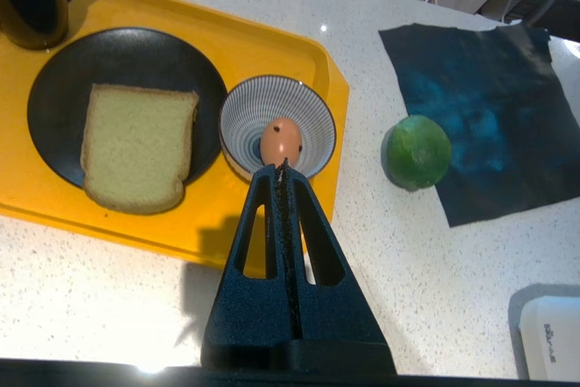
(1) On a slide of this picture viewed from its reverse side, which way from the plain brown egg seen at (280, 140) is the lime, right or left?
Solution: Left.
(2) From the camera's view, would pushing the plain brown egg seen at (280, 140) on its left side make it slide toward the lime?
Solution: Yes.
